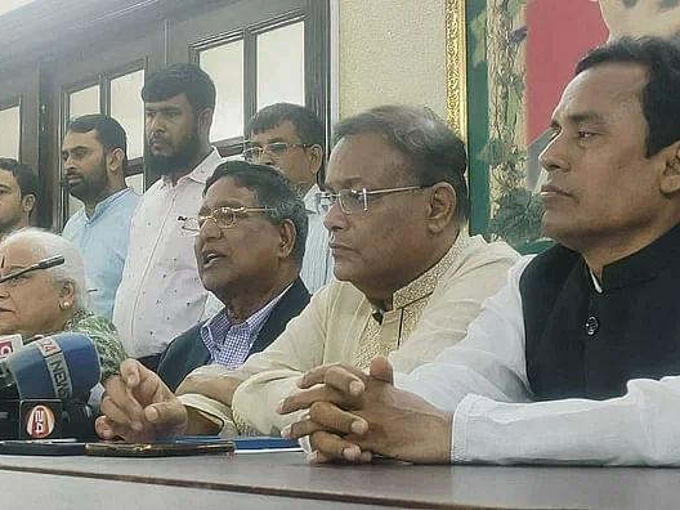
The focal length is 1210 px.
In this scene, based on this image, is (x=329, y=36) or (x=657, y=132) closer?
(x=657, y=132)

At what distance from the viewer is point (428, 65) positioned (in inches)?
139

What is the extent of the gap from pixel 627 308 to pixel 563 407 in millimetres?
373

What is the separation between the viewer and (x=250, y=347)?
297 centimetres

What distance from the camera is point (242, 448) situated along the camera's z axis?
5.75ft

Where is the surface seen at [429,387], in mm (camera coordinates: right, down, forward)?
(129, 190, 1738)

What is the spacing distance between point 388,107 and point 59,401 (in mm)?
902

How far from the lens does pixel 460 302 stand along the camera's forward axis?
7.29ft

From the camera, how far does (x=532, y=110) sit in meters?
3.13

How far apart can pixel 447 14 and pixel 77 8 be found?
2.35 metres

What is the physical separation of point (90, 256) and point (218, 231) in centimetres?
155

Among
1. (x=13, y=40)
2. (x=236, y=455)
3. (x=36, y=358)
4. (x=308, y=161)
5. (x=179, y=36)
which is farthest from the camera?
(x=13, y=40)

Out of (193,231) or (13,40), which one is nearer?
(193,231)

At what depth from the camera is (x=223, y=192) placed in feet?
10.1

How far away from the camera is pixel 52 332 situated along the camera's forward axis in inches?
126

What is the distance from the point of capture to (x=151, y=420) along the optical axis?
1901mm

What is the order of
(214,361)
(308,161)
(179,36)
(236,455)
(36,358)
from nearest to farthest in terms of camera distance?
(236,455), (36,358), (214,361), (308,161), (179,36)

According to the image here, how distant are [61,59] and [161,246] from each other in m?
1.91

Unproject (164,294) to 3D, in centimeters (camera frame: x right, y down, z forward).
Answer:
(-57, 13, 387)

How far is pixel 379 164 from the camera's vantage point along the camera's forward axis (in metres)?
2.42

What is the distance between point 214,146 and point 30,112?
5.48 feet

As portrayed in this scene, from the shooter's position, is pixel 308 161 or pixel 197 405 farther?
pixel 308 161

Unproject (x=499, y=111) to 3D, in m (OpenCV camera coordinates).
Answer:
(0.42, -0.38, 3.21)
